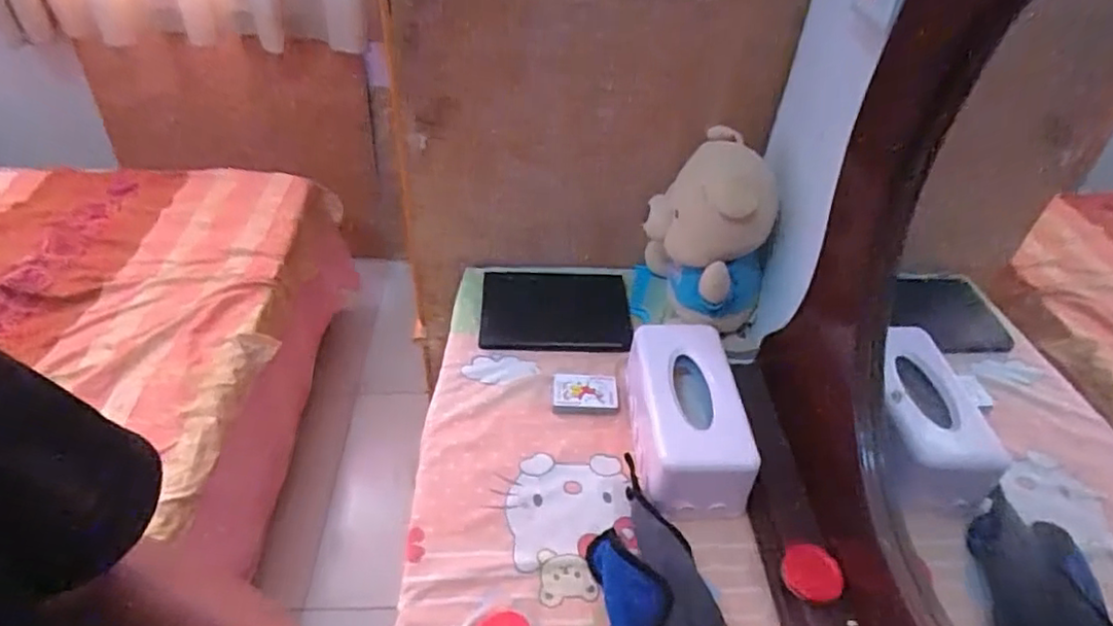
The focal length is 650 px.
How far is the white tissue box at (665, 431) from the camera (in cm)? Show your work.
Opposite edges: (682, 324), (702, 517)
Physical span ≈ 25.3 cm
Span in the image = √((702 - 682)² + (517 - 324)²) = 194 px
Depth = focal length · physical span / span in the image = 650 · 25.3 / 194 = 84.8 cm
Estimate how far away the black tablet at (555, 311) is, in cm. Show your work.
Opposite edges: (481, 310), (630, 313)
Physical span ≈ 24.5 cm
Span in the image = √((630 - 481)² + (313 - 310)²) = 149 px
Depth = focal length · physical span / span in the image = 650 · 24.5 / 149 = 106.9 cm
